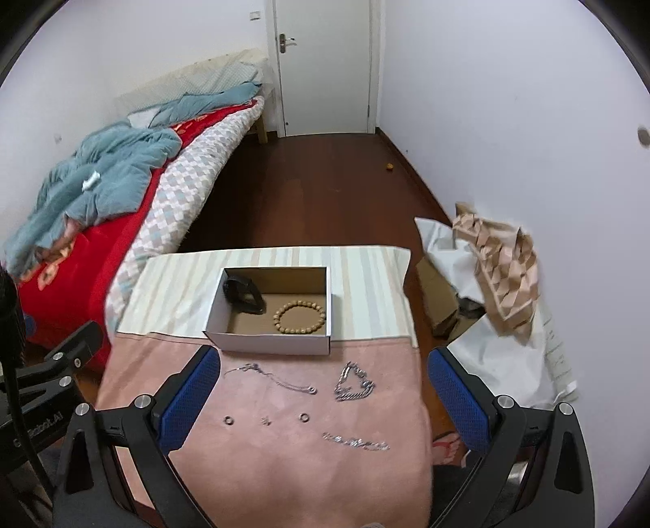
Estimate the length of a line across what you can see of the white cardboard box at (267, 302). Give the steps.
Physical size ≈ 13.5 cm
Endpoints: (267, 353), (268, 267)
Size in pixels = √((268 − 267)² + (353 − 267)²) = 86 px
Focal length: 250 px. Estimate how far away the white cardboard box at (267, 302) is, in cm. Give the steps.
Depth = focal length × physical size / size in pixels = 250 × 13.5 / 86 = 39.2 cm
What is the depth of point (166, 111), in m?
1.430
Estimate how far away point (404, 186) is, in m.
1.492
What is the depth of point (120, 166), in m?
0.594
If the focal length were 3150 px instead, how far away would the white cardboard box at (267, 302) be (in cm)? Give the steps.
Depth = focal length × physical size / size in pixels = 3150 × 13.5 / 86 = 494.5 cm
